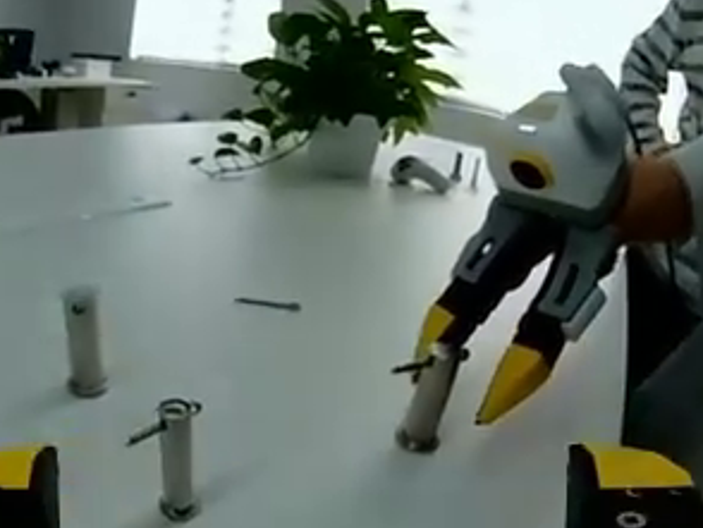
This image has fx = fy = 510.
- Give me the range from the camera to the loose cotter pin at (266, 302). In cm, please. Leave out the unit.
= 43
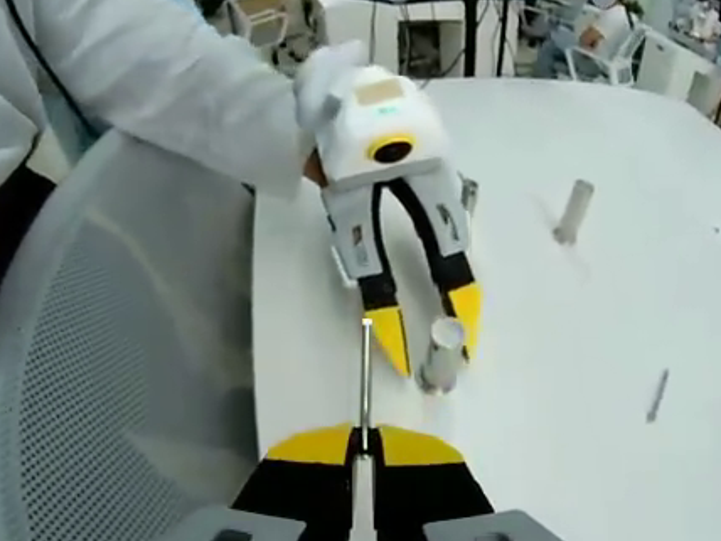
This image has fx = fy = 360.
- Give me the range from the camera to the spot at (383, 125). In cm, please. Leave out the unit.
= 17
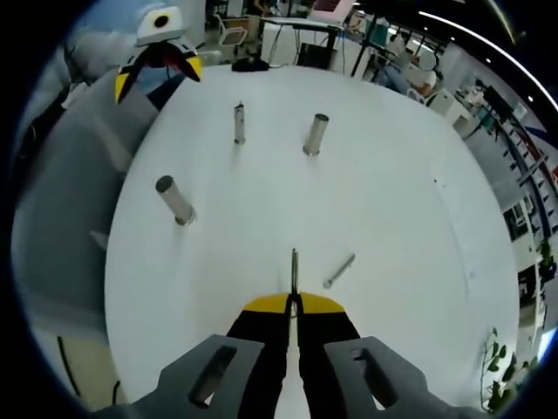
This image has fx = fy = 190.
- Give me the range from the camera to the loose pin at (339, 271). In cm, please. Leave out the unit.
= 20
